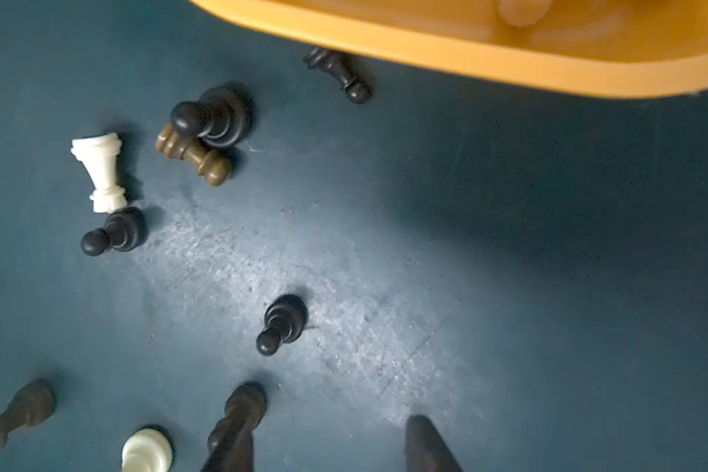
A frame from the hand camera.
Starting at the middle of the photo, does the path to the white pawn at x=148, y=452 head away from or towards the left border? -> towards
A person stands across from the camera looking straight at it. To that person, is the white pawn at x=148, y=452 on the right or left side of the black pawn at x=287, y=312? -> right
